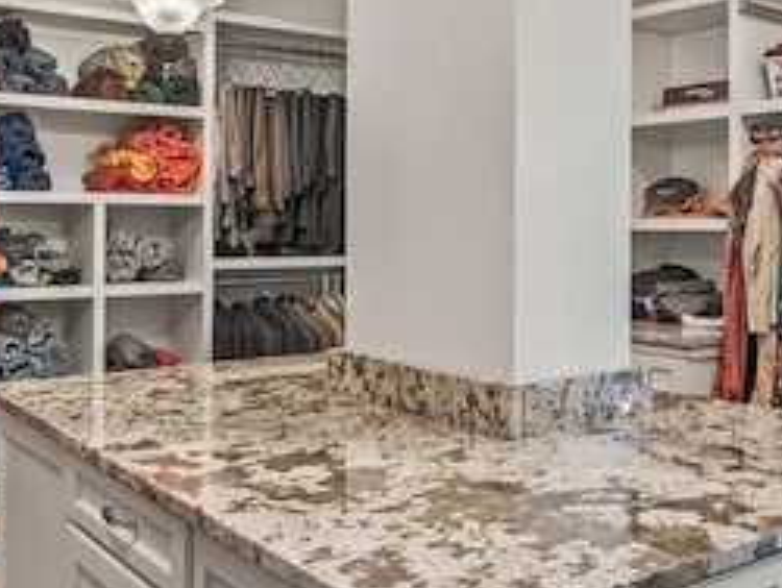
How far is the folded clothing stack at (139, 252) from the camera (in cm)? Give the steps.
Edge pixels: (104, 259), (182, 260)
Physical size ≈ 31.1 cm
Size in pixels = √((182 − 104)² + (260 − 259)²) = 78 px
Focal length ≈ 1040 px
Depth = focal length × physical size ÷ size in pixels = 1040 × 31.1 ÷ 78 = 414.7 cm
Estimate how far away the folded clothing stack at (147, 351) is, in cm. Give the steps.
Edge pixels: (104, 353), (177, 353)
Physical size ≈ 28.6 cm
Size in pixels = 177 − 104 = 73 px
Depth = focal length × physical size ÷ size in pixels = 1040 × 28.6 ÷ 73 = 407.5 cm
